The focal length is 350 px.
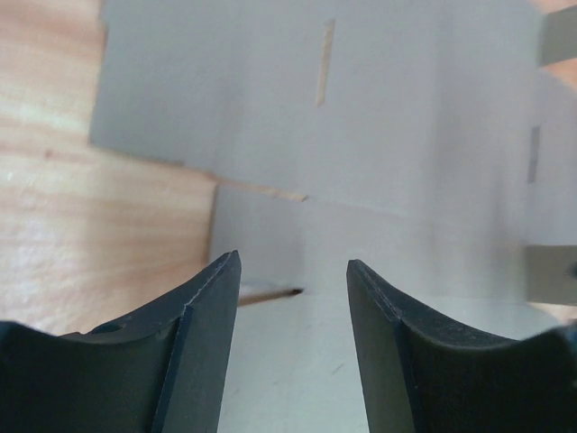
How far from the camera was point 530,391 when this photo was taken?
0.126 ft

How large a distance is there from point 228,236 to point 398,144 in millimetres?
149

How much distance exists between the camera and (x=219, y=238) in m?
0.199

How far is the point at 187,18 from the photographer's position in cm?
19.3

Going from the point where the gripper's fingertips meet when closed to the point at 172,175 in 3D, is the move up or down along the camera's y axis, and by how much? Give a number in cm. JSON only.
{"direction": "up", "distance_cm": 4.2}

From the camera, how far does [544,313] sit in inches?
14.39

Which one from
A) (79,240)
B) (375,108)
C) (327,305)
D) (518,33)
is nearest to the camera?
(79,240)

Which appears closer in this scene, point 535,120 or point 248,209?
point 248,209

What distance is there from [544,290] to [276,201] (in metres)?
0.294

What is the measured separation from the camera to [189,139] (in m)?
0.192

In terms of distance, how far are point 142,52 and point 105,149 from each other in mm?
55

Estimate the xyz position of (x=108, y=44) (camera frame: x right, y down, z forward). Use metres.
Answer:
(-0.093, -0.088, 0.174)

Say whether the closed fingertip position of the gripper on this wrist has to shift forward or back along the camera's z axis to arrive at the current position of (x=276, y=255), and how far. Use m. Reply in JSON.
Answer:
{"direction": "forward", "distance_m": 0.067}

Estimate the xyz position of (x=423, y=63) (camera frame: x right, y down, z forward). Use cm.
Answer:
(10.4, -12.6, 28.1)

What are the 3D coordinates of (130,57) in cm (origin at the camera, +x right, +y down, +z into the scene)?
(-8.4, -8.3, 17.9)

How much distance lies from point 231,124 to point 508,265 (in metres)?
0.291

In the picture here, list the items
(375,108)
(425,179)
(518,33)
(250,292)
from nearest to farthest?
1. (250,292)
2. (375,108)
3. (425,179)
4. (518,33)

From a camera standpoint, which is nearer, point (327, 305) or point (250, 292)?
point (250, 292)

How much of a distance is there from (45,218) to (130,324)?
11.8cm

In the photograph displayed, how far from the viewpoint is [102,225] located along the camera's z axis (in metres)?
0.172

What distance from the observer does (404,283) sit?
0.267m

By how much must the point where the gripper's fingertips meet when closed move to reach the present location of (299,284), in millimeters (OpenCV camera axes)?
(4, 23, 75)

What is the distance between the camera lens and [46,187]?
161mm

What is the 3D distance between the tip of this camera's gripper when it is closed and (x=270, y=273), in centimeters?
6.8

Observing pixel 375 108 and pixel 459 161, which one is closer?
pixel 375 108

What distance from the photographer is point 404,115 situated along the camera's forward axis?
0.886 ft

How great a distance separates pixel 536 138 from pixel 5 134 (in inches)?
17.15
